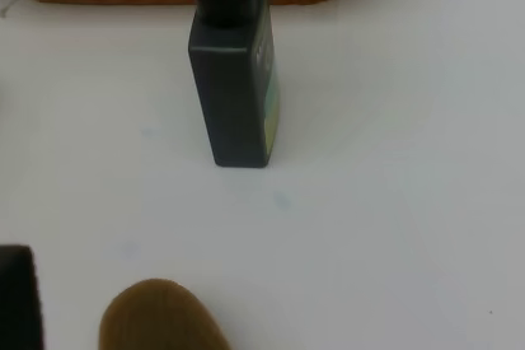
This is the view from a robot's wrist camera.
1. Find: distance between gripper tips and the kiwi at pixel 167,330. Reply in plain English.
Measured at the fingertips, my distance to the kiwi at pixel 167,330 is 0.261 meters.
